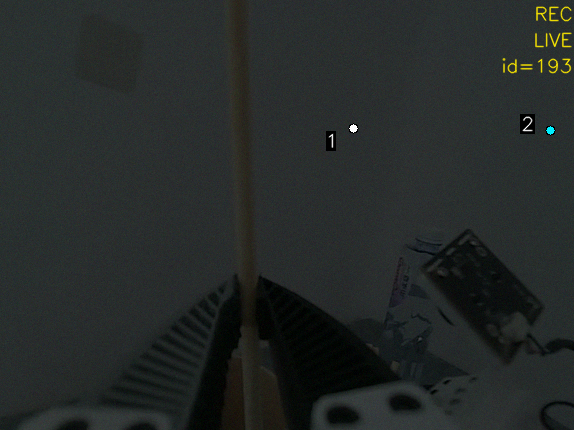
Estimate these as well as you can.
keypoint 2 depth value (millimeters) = 561
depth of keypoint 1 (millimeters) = 663
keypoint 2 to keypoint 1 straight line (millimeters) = 275
